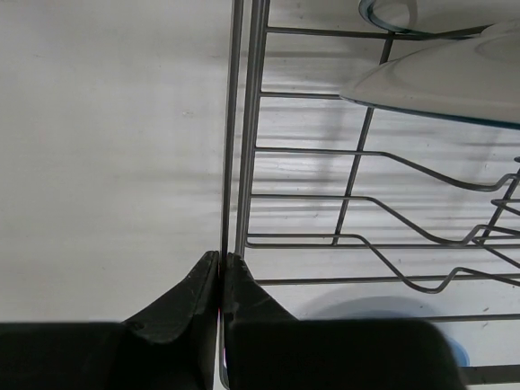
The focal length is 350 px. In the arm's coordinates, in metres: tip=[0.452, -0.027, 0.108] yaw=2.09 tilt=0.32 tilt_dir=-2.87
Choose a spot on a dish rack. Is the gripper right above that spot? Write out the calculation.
Dish rack: pixel (490, 237)
Going straight down, the gripper lands at: (214, 166)
Gap right in the picture ≈ 0.219 m
Gap up in the picture ≈ -0.071 m
Picture right, in the arm's axes = (cos(yaw), sin(yaw)) = (cos(2.09), sin(2.09)) = (-0.496, 0.868)
Picture up, in the arm's axes = (-sin(yaw), cos(yaw)) = (-0.868, -0.496)
Move = gap right · picture right + gap up · picture up = 0.219 · (-0.496, 0.868) + (-0.071) · (-0.868, -0.496) = (-0.047, 0.225) m
Goal = tip + move = (0.452, -0.027) + (-0.047, 0.225) = (0.405, 0.198) m
Distance to move = √((-0.047)² + 0.225²) = 0.230 m
Lined up (within 0.02 m)? 0.230 ≥ 0.02, so no
